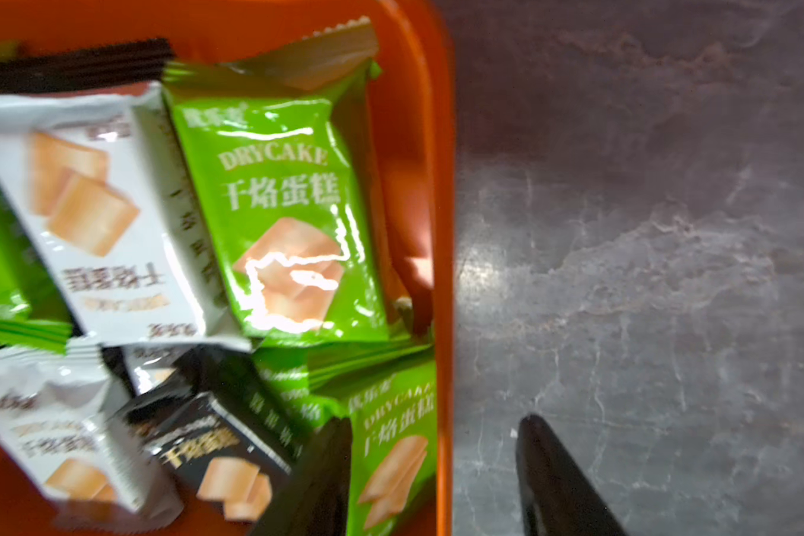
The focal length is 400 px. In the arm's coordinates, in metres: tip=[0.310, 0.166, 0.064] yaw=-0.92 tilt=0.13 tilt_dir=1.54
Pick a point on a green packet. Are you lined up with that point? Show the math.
Green packet: pixel (397, 459)
Going straight down, the gripper lands at: (444, 332)
Offset right in the image ~ -0.014 m
Offset up in the image ~ -0.040 m
Image right, in the arm's axes = (cos(yaw), sin(yaw)) = (cos(-0.92), sin(-0.92)) = (0.606, -0.796)
Image up, in the arm's axes = (-sin(yaw), cos(yaw)) = (0.796, 0.606)
Move = offset right * image right + offset up * image up = -0.014 * (0.606, -0.796) + (-0.040) * (0.796, 0.606) = (-0.040, -0.013) m
Target = tip + move = (0.310, 0.166) + (-0.040, -0.013) = (0.270, 0.153) m
Length of the move = sqrt((-0.040)**2 + (-0.013)**2) = 0.042 m
Lined up (within 0.02 m)? 0.042 >= 0.02, so no
